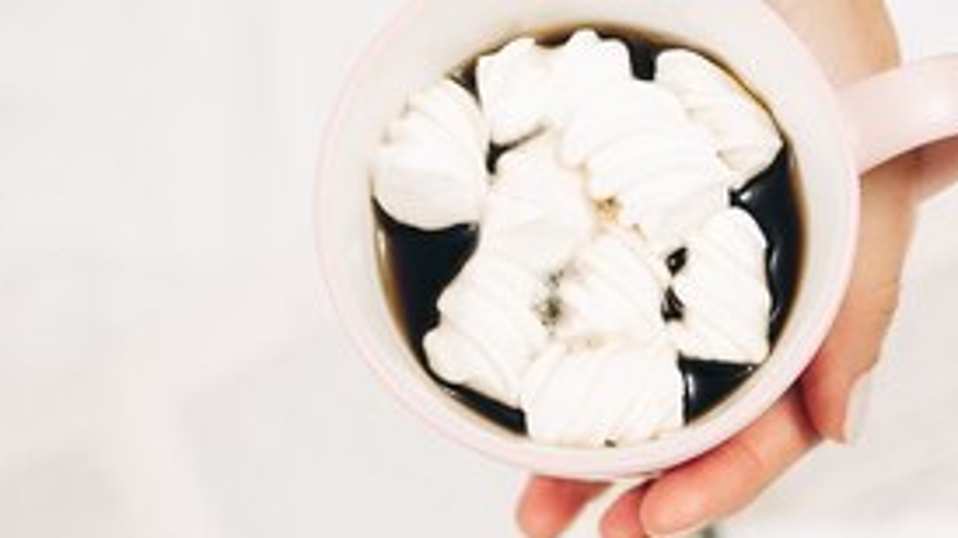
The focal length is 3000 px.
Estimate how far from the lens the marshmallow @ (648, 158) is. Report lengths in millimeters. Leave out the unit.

504

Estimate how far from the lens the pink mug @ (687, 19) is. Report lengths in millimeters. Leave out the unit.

528

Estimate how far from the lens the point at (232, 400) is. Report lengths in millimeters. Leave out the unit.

737

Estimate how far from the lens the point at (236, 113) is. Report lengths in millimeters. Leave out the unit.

754

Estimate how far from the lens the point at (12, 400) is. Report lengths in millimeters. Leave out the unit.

738

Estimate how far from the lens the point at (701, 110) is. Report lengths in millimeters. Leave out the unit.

517

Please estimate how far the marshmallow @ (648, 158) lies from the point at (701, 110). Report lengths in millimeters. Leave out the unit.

19

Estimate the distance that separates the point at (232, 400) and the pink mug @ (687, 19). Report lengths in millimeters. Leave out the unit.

243

